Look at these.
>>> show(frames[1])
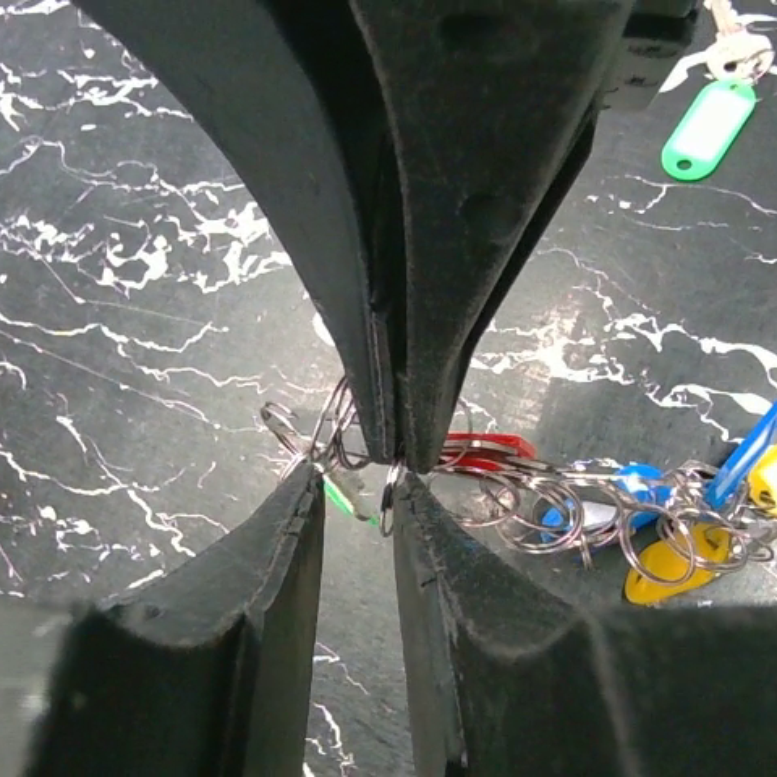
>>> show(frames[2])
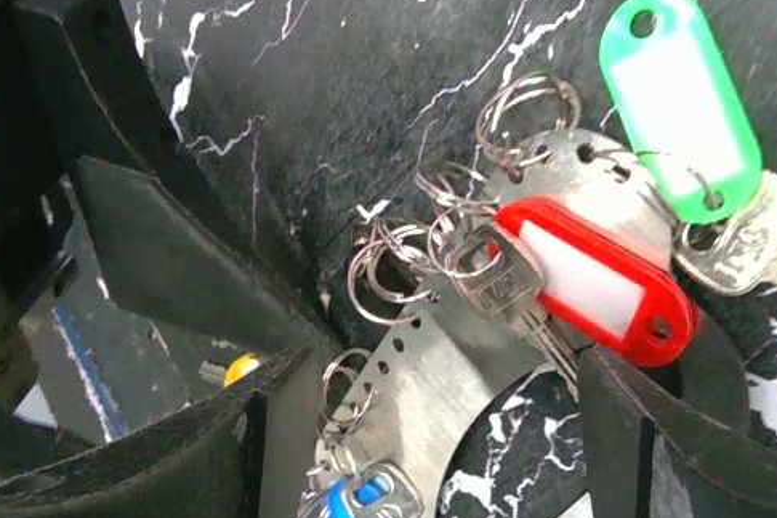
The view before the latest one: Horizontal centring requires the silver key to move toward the left.
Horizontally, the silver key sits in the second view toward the right.
